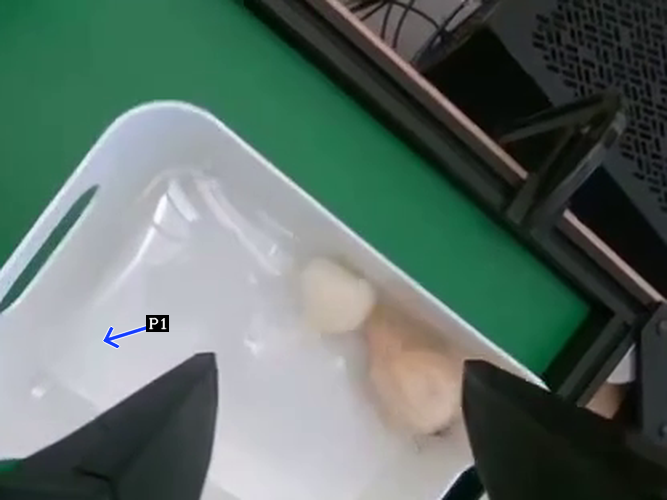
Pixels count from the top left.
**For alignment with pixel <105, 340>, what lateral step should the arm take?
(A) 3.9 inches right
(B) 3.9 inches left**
(B)

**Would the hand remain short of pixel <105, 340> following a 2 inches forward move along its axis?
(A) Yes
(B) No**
(A)

